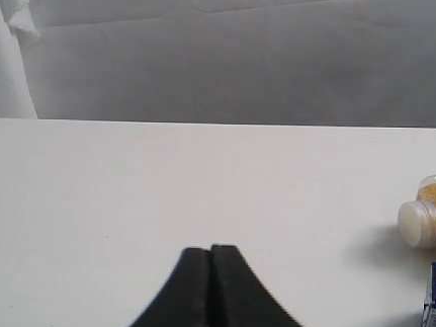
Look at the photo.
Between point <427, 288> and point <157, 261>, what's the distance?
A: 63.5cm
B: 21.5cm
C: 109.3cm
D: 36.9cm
B
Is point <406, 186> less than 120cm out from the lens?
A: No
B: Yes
B
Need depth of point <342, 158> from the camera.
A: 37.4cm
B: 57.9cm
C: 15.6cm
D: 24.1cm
B
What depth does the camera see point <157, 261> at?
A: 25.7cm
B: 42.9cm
B
